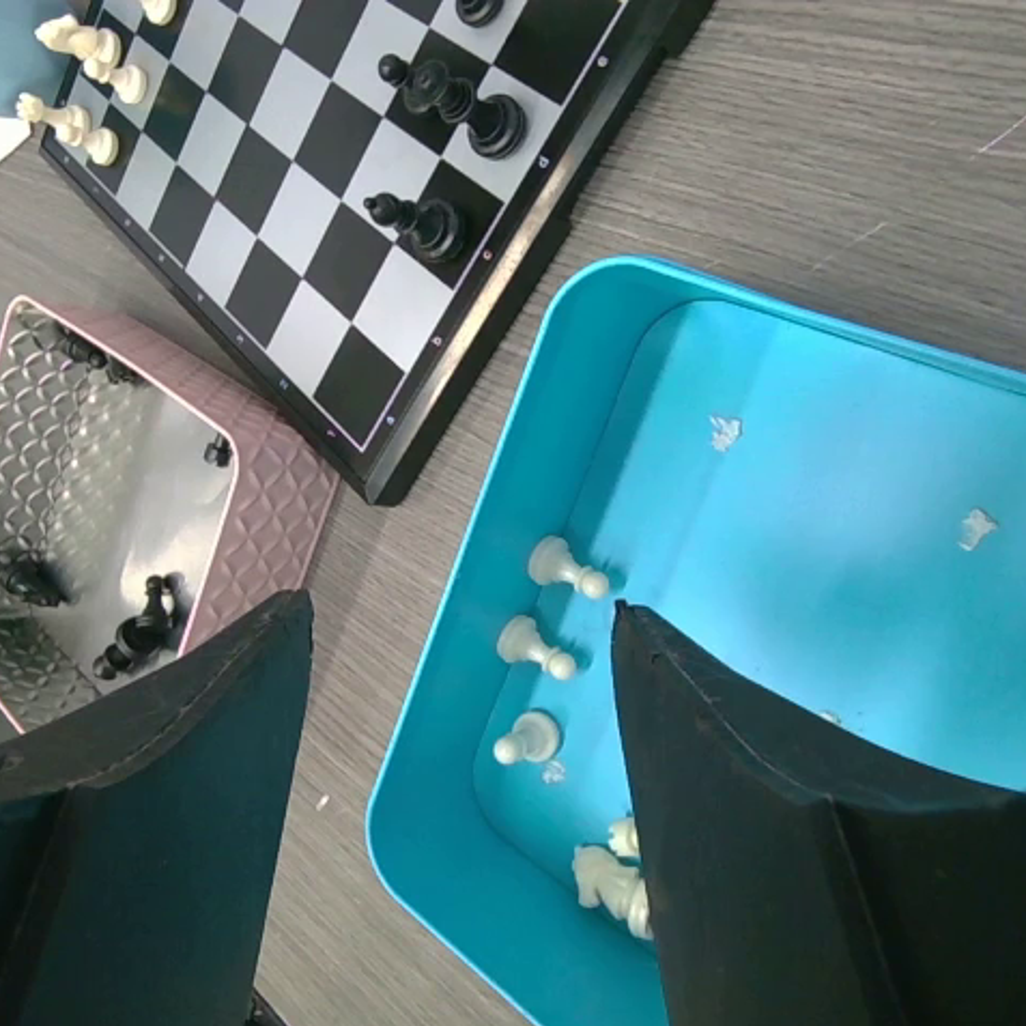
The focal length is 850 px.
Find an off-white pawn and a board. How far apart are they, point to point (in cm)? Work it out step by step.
Off-white pawn: pixel (549, 564), depth ≈ 25.4 cm
Board: pixel (267, 127), depth ≈ 32.0 cm
Offset across the image ≈ 19.2 cm
Depth offset = 32.0 − 25.4 = 6.6 cm
Straight-line distance = √(offset across the image² + depth offset²) = √(19.2² + 6.6²) = 20.3 cm
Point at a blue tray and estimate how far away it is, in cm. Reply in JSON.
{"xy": [799, 549], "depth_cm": 22.6}
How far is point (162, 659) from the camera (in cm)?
38.0
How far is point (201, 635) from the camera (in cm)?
30.2
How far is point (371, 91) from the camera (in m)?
0.290
